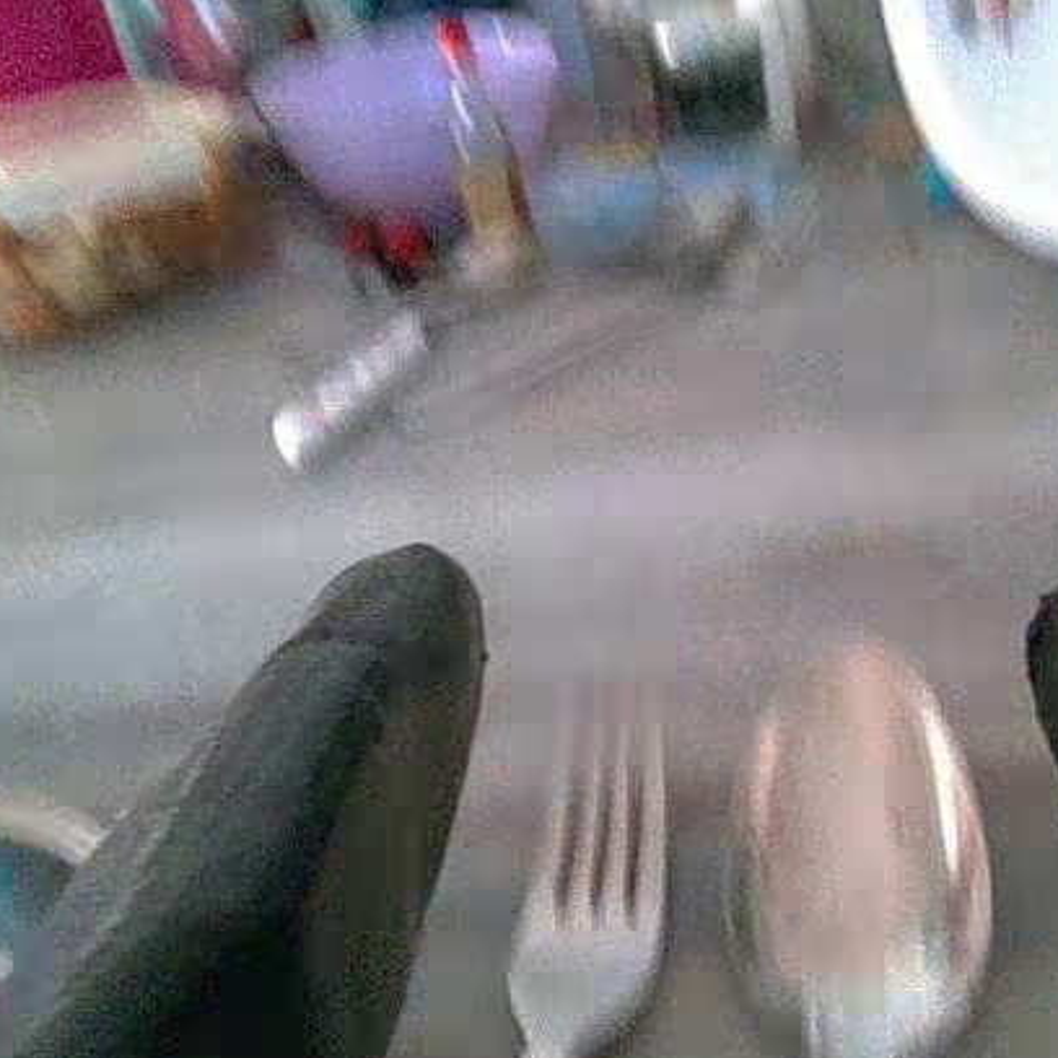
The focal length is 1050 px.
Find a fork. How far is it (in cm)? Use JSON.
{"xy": [579, 921], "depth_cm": 16.6}
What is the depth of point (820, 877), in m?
0.17
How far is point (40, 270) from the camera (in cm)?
40.9
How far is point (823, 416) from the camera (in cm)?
29.8
